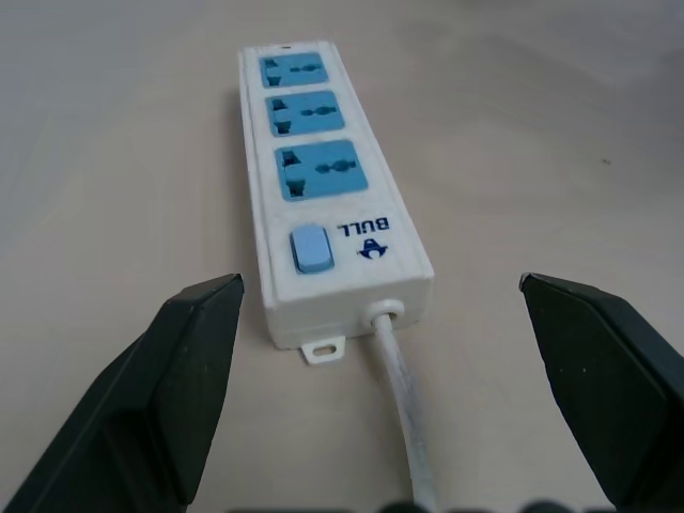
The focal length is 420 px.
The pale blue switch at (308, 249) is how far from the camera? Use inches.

Roughly 5.5 in.

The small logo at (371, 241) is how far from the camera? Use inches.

Roughly 5.7 in.

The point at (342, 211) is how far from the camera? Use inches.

Roughly 6.0 in.

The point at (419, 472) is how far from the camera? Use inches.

Roughly 4.8 in.

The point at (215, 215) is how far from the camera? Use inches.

Roughly 8.0 in.

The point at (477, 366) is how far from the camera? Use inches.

Roughly 5.9 in.

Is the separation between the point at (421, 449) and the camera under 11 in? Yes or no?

yes

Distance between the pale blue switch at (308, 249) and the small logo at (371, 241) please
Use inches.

About 0.9 in, straight-line.

